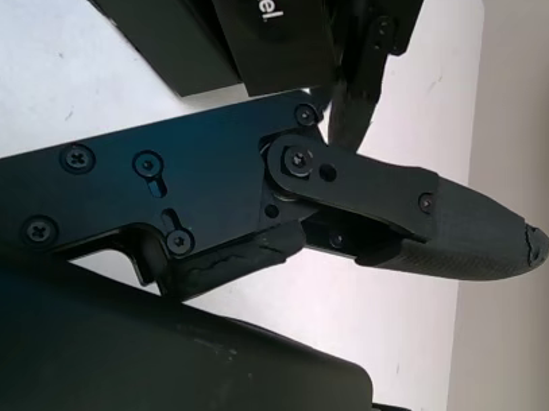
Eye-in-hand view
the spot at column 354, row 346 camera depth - 41.8 cm
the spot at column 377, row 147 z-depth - 48.1 cm
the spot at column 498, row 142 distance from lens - 81.5 cm
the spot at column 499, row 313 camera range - 67.9 cm
